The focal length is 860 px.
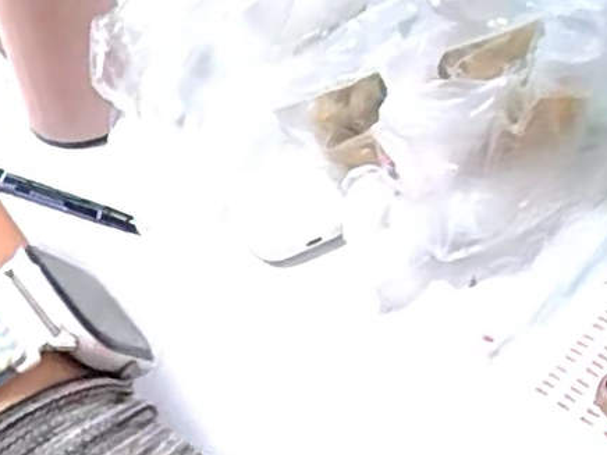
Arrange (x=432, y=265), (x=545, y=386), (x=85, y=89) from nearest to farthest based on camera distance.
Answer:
1. (x=545, y=386)
2. (x=432, y=265)
3. (x=85, y=89)

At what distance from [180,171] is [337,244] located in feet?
0.28

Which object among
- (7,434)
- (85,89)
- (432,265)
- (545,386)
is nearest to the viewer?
(7,434)

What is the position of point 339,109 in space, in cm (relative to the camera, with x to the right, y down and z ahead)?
(1.7, -5.9, 44.5)

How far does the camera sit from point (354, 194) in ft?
1.33

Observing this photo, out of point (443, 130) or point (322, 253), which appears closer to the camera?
point (443, 130)

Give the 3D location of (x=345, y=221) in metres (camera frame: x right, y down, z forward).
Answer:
(0.019, -0.002, 0.413)

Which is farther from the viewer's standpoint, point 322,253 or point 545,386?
point 322,253

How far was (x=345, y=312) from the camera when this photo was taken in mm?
405

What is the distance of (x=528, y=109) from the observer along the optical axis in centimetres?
39.1

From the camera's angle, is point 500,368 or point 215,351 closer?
point 500,368

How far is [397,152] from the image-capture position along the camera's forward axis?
15.11 inches

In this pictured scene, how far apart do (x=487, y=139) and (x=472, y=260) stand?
0.187ft

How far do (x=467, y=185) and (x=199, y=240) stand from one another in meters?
0.13

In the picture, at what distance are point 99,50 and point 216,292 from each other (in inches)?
5.18

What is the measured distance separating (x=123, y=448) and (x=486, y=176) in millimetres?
244

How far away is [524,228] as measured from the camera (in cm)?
40.4

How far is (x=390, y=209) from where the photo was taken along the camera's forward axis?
0.40m

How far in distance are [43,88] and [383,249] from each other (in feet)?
0.66

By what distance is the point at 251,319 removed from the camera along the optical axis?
42.0cm

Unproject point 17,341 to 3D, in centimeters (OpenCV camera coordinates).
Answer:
(-6.5, 2.6, 18.9)

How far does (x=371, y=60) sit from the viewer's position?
38.1 cm

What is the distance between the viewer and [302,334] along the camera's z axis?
0.41 m
